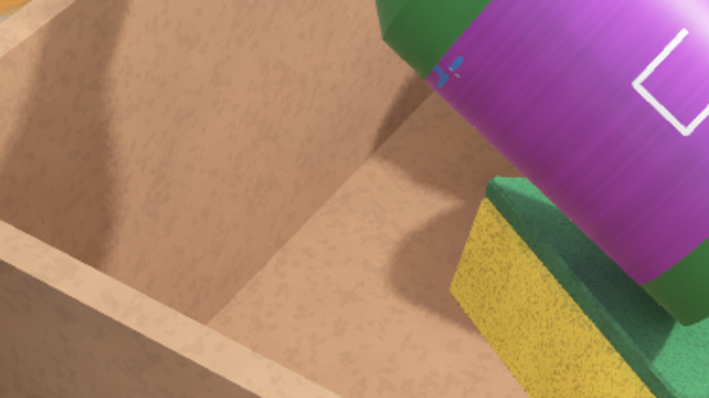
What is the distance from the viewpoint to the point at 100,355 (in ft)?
1.131

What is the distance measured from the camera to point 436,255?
584 mm

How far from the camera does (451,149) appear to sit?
0.627m

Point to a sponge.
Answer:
[655, 374]

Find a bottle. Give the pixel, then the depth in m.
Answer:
[594,48], 0.358 m

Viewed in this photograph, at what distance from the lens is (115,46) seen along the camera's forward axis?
17.21 inches
